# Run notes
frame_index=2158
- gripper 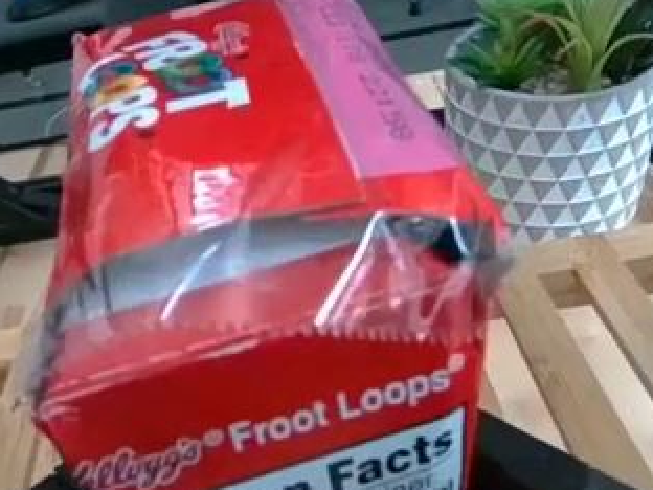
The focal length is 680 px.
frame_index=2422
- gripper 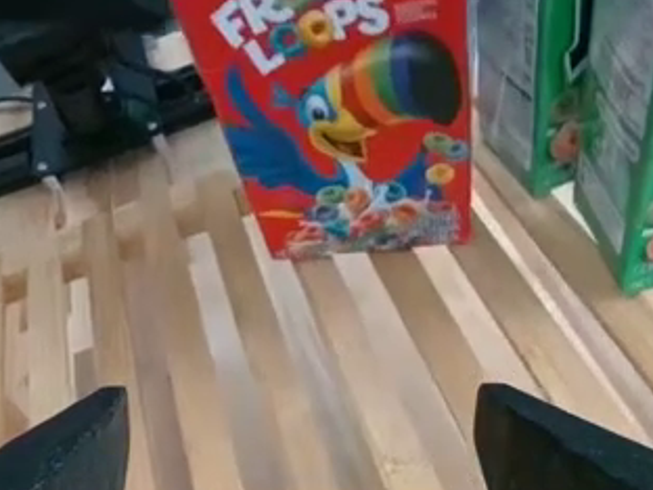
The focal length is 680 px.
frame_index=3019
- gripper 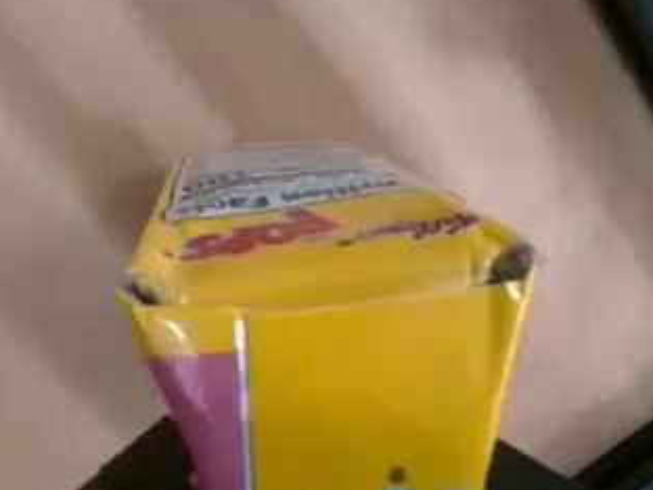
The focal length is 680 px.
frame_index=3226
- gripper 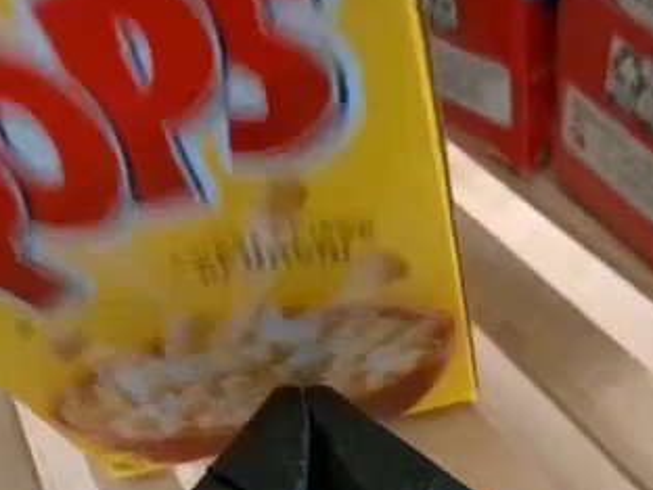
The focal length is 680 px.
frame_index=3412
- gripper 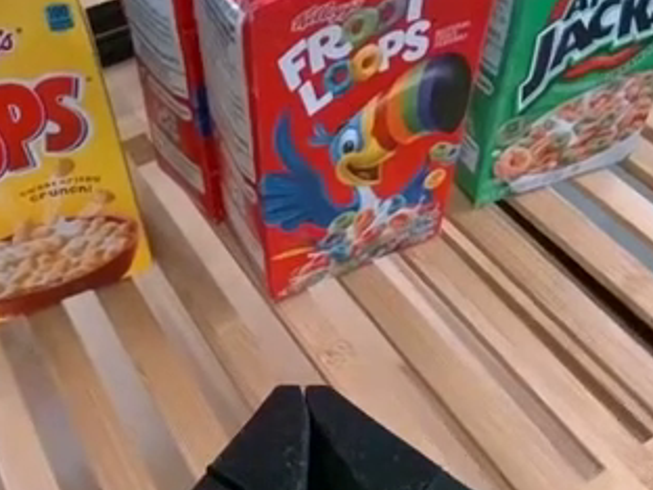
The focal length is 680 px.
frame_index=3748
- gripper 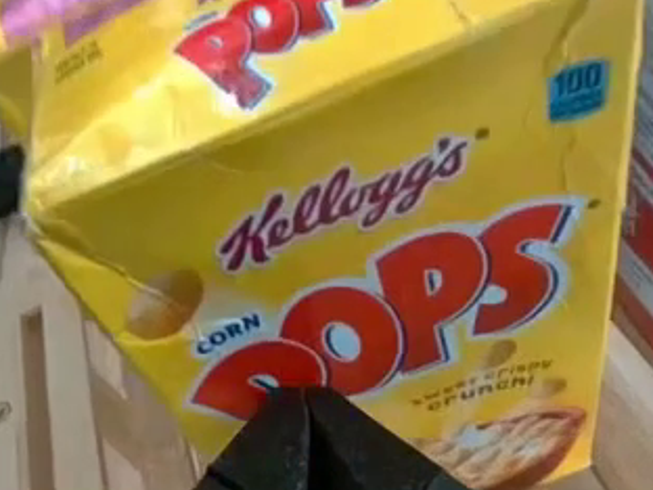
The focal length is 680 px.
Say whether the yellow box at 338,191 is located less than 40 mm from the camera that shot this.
no
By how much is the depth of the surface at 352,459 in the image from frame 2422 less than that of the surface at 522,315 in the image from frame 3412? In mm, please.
48 mm
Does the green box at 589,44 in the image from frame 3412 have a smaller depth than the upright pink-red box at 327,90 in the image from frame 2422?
no
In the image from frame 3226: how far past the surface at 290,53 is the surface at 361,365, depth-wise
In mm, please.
roughly 41 mm
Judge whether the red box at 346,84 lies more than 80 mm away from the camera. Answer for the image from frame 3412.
yes
